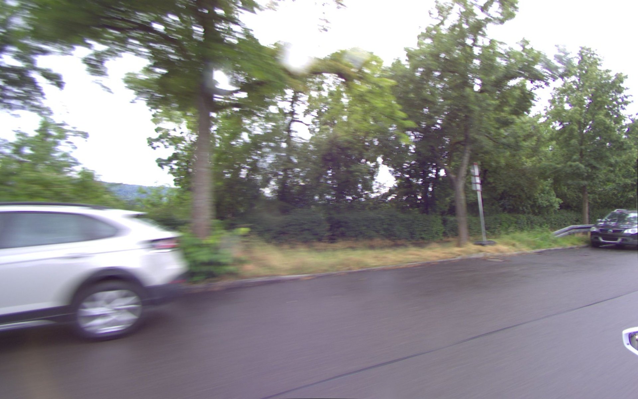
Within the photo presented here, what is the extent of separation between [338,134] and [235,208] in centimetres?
476

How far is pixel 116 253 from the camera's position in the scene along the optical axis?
148 inches

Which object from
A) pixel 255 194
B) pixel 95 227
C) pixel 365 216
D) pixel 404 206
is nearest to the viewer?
pixel 95 227

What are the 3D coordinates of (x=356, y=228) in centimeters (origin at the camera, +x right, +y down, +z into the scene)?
(140, 105, 1328)

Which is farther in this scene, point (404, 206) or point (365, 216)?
point (404, 206)

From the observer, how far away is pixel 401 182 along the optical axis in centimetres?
1715

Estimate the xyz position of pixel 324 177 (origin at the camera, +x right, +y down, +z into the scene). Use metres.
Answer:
(0.16, -1.09, 14.94)

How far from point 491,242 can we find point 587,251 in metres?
3.17

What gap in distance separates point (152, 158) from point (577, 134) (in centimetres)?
2321

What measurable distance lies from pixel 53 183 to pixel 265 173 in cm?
698

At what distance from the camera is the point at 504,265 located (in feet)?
28.1

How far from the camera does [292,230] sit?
11.8 meters

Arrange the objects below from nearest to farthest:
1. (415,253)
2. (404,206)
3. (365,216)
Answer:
(415,253)
(365,216)
(404,206)

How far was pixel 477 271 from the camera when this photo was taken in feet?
26.0

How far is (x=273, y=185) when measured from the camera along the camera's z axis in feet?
43.6

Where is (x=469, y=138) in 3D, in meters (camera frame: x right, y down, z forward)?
(5.11, -2.08, 11.28)

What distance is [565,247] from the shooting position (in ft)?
42.4

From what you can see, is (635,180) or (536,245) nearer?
(536,245)

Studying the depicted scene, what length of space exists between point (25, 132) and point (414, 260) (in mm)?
14507

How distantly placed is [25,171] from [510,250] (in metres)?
16.2

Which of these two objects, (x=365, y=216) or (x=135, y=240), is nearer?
(x=135, y=240)

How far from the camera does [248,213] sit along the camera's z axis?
11635 mm

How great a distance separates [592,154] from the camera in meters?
14.8
